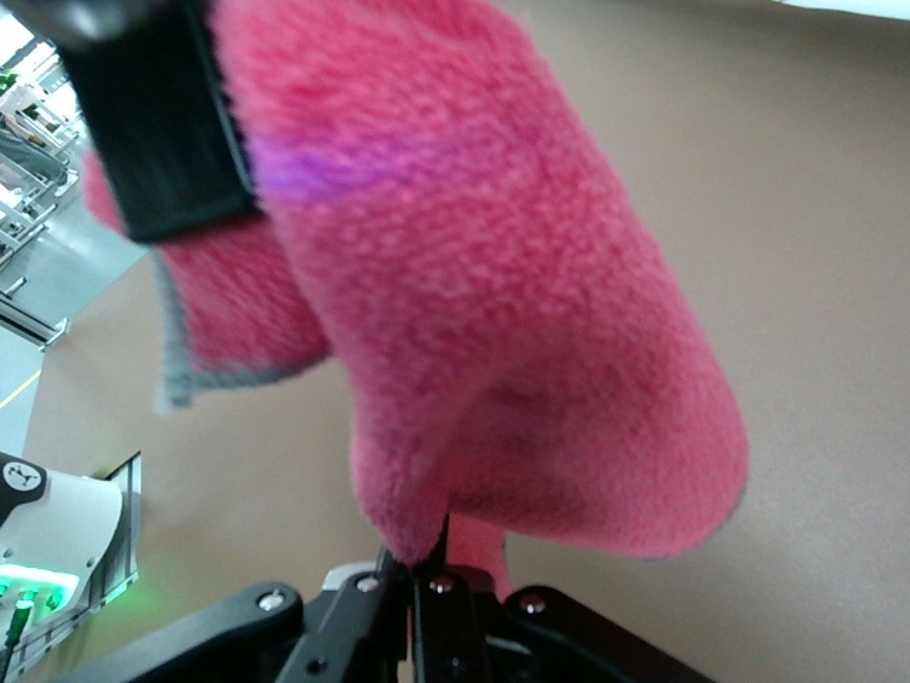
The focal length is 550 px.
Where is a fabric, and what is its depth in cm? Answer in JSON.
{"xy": [450, 241], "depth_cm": 8.9}
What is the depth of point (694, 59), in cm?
58.7
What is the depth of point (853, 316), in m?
0.363
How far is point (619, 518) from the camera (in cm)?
13.1
